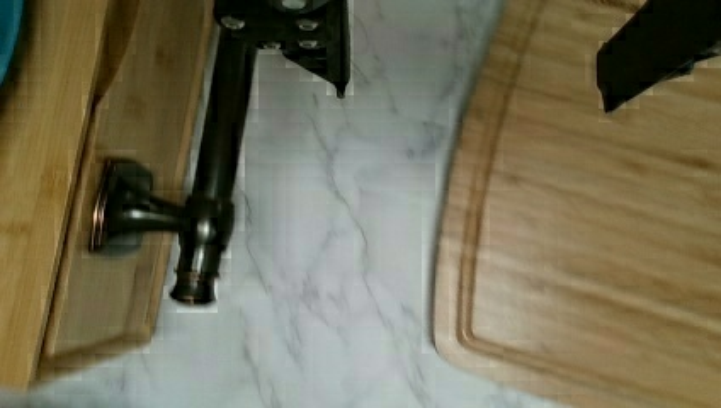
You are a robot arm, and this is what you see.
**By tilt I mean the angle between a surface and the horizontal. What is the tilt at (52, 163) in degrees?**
1

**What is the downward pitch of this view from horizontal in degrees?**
84

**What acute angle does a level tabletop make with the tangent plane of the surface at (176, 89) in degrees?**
89

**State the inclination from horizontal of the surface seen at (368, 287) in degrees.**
0

